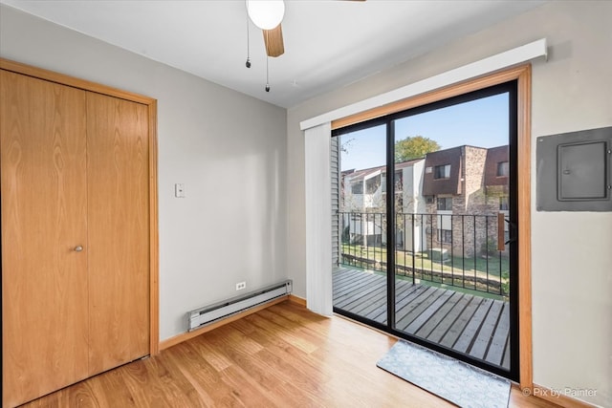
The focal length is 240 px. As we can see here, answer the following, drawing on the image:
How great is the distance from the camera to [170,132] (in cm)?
222

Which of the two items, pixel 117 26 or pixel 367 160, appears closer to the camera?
pixel 117 26

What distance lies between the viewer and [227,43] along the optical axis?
1.92m

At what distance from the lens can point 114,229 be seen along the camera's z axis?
1.92m

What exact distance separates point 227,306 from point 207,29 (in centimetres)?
244

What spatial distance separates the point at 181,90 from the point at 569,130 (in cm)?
293

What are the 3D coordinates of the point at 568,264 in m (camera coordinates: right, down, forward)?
(1.58, 0.36, 1.47)

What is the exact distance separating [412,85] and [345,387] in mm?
2352

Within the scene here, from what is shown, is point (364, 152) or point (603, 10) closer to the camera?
point (603, 10)

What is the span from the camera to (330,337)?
91.0 inches

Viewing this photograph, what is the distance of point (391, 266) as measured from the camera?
237 cm

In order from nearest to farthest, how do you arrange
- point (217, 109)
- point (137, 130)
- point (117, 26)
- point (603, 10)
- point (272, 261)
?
1. point (603, 10)
2. point (117, 26)
3. point (137, 130)
4. point (217, 109)
5. point (272, 261)

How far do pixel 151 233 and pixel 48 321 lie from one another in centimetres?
81

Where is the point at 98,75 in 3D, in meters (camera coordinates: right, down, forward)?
(-1.57, -0.97, 1.85)

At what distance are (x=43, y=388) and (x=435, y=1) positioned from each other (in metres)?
3.57

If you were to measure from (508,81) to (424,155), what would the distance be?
29.7 inches

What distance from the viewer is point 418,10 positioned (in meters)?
1.60

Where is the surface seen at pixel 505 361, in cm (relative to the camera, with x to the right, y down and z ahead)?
(150, 119, 183)

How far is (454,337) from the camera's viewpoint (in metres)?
2.14

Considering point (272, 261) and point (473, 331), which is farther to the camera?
point (272, 261)

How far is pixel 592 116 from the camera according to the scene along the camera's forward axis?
1396 mm

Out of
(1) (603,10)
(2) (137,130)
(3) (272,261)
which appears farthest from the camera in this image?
(3) (272,261)

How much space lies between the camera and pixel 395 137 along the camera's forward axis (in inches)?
93.2
